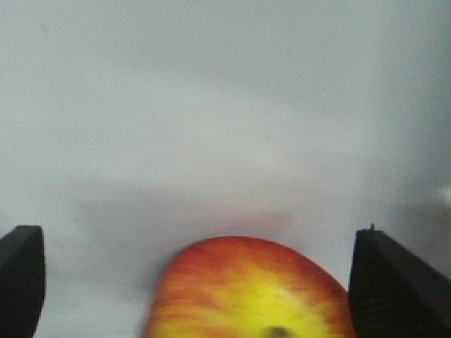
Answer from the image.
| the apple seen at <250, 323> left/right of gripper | right |
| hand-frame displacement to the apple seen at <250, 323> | right by 12 mm, down by 22 mm, forward by 6 mm |
